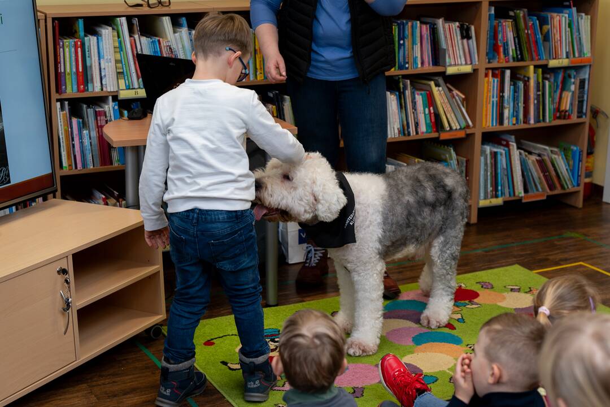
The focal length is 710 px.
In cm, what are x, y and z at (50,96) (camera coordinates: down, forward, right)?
(-49, 323, -116)

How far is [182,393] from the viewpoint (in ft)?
7.57

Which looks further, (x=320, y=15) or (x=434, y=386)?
(x=320, y=15)

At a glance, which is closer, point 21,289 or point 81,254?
point 21,289

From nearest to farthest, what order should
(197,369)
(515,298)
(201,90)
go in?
1. (201,90)
2. (197,369)
3. (515,298)

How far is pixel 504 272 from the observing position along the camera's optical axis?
135 inches

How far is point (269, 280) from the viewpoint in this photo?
10.1 ft

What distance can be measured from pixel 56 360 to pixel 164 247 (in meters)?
0.52

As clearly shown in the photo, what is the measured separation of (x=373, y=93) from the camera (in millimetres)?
2885

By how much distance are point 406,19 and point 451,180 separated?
5.66 ft

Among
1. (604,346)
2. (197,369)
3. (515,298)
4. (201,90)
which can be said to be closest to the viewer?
(604,346)

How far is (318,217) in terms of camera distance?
7.92 ft

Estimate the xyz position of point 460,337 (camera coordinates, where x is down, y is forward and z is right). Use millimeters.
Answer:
(524, 2758, 608)

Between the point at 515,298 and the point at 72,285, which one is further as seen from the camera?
the point at 515,298

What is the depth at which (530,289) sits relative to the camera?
3215 millimetres

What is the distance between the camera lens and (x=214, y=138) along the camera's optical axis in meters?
2.09

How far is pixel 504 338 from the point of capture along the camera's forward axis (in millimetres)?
1584

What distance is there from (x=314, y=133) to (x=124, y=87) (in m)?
1.01

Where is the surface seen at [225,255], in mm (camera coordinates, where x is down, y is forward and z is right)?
(162, 2188, -248)

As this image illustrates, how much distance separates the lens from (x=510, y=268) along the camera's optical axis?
350cm

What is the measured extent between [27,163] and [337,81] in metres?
1.24

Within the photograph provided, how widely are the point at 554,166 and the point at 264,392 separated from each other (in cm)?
290

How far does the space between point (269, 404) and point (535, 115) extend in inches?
112
